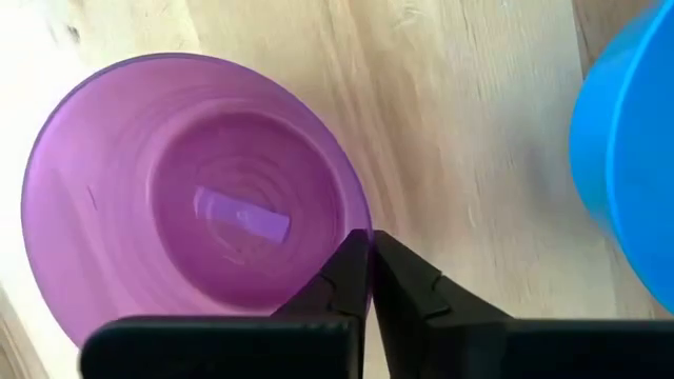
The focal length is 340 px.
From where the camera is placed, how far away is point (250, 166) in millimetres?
127

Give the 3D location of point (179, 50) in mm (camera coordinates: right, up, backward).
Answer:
(-65, 59, -138)

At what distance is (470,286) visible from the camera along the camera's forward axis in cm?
14.1

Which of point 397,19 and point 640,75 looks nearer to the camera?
point 640,75

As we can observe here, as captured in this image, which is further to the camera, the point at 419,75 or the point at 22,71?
the point at 22,71

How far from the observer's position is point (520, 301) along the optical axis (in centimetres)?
13.9

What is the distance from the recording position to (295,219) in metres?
0.13

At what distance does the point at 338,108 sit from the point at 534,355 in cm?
11.2

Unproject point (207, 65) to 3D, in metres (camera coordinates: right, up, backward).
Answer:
(-0.045, 0.044, -0.117)

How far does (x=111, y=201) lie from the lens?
119mm

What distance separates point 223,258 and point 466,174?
0.324ft

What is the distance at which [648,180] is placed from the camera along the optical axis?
0.08 m

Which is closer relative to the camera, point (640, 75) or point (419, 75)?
point (640, 75)

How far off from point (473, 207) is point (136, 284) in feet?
0.43

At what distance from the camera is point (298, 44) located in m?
0.13

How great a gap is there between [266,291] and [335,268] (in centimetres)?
6.4

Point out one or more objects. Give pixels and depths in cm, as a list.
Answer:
- blue bowl (632, 158): 8.1 cm
- purple bowl (190, 200): 12.7 cm

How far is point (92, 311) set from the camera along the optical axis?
0.401ft
